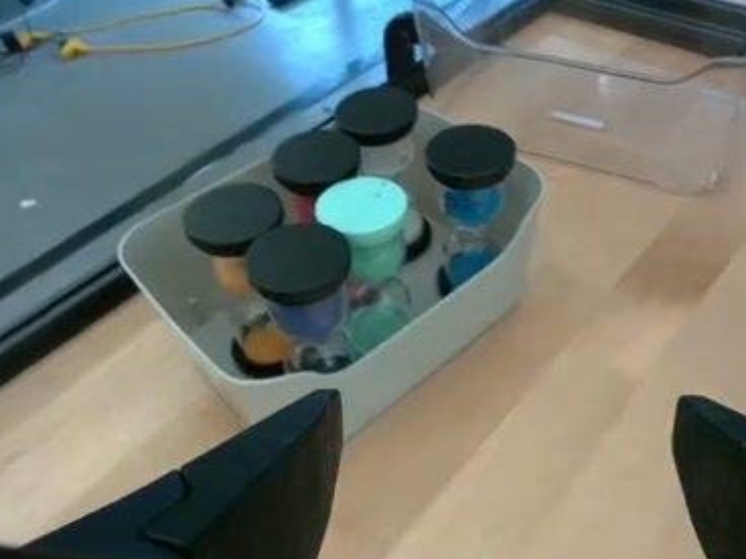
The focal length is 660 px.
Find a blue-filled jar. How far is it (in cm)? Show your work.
Position in the image: (301, 256)
Edge pixels: (262, 297), (345, 297)
Apparent span = 345 - 262 = 83 px
Real span ≈ 3.6 cm
Distance from the camera = focal length · real span / apparent span = 660 · 3.6 / 83 = 28.6 cm
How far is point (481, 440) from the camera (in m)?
0.338
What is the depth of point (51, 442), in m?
0.347
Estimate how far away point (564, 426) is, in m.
0.341
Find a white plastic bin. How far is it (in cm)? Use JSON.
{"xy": [165, 262], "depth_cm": 35.4}
